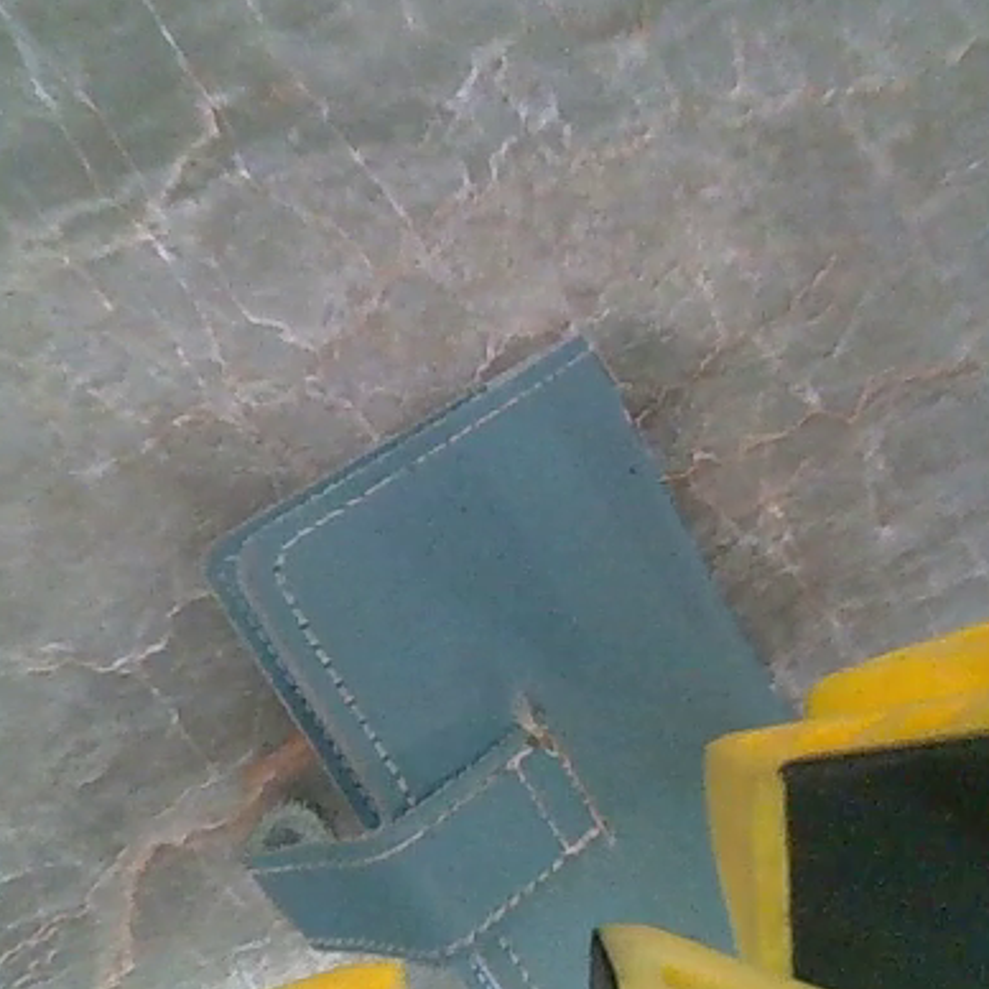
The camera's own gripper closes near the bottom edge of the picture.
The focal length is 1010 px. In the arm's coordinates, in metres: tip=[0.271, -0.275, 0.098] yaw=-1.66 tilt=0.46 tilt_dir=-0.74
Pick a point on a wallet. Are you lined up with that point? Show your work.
Wallet: pixel (505, 651)
Spot straight below the gripper: (413, 847)
Offset right in the picture ≈ 0.015 m
Offset up in the picture ≈ 0.024 m
Picture right, in the arm's axes = (cos(yaw), sin(yaw)) = (cos(-1.66), sin(-1.66)) = (-0.089, -0.996)
Picture up, in the arm's axes = (-sin(yaw), cos(yaw)) = (0.996, -0.089)
Move = offset right * picture right + offset up * picture up = 0.015 * (-0.089, -0.996) + 0.024 * (0.996, -0.089) = (0.023, -0.017) m
Goal = tip + move = (0.271, -0.275) + (0.023, -0.017) = (0.294, -0.292) m
Distance to move = sqrt(0.023^2 + (-0.017)^2) = 0.029 m
Lined up (within 0.02 m)? 0.029 >= 0.02, so no
